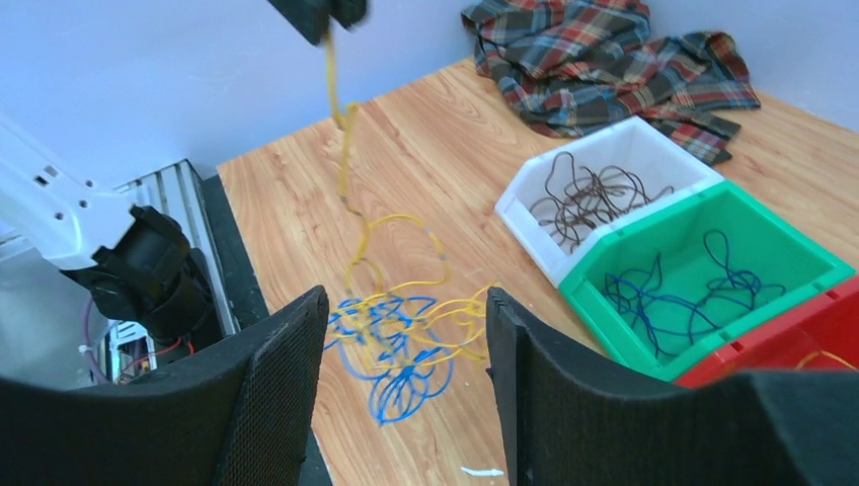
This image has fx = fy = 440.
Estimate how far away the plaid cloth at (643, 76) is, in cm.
63.4
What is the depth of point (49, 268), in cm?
56.3
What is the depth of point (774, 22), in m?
0.55
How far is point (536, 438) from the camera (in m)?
0.08
